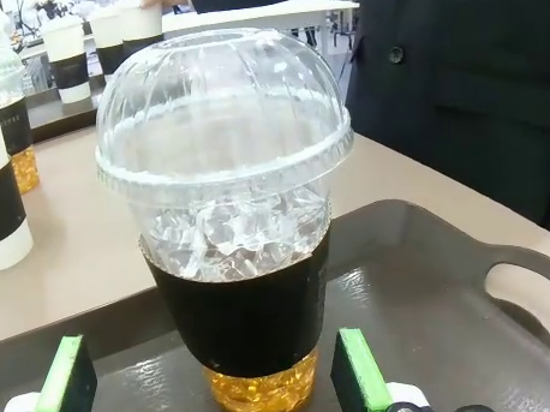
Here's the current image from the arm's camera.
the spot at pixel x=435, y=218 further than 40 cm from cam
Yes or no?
No
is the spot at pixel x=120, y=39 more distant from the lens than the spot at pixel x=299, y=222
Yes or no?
Yes
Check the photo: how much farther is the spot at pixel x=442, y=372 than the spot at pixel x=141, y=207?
About 9.9 cm
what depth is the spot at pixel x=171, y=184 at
About 11.5 cm
